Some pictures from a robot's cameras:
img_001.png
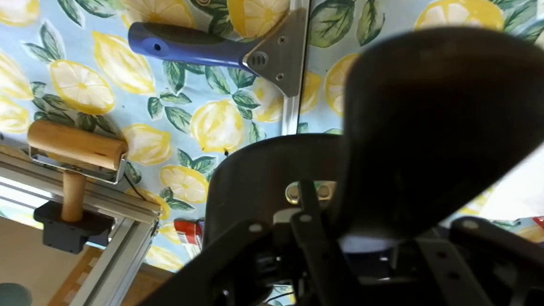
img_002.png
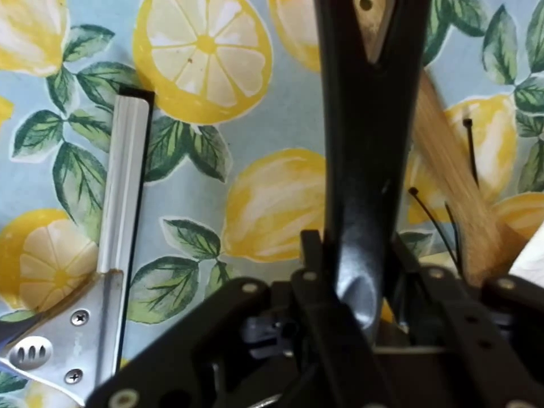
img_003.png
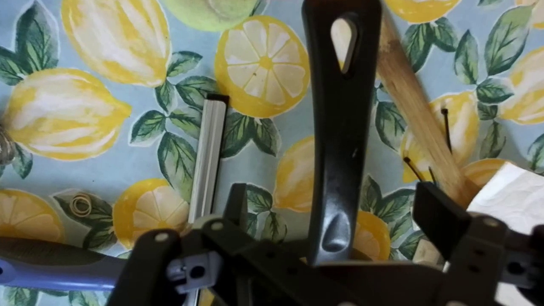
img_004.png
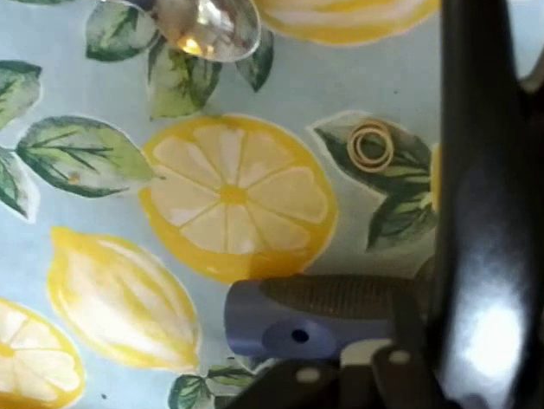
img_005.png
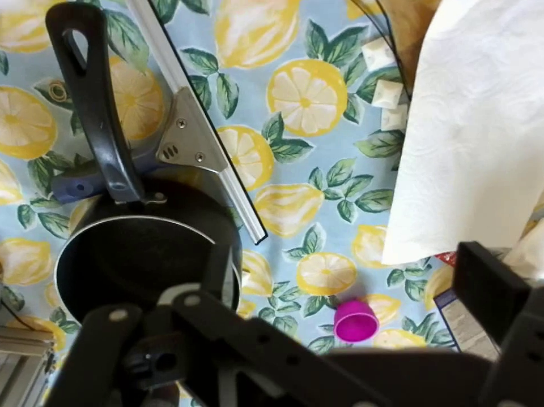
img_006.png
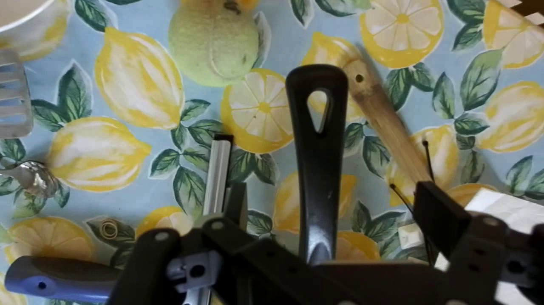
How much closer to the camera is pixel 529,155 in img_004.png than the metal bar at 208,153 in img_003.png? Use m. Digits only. 0.137
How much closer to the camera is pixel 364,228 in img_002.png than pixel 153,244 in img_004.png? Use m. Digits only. 0.131
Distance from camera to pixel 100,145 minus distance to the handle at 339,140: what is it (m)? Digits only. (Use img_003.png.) 0.093
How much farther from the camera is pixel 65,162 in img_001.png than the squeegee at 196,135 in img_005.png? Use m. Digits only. 0.062
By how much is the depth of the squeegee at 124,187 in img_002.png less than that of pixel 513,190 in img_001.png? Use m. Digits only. 0.141
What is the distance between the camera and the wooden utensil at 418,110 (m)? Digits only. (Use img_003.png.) 0.265
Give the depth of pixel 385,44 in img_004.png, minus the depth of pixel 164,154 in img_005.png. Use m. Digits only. -0.198
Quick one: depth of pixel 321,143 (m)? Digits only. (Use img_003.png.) 0.152
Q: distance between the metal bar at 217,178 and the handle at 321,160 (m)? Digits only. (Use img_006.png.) 0.133
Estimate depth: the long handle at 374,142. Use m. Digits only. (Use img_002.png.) 0.125
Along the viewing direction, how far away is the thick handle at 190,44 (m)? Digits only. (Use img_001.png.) 0.329
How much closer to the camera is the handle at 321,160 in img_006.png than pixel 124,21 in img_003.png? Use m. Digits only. 0.043
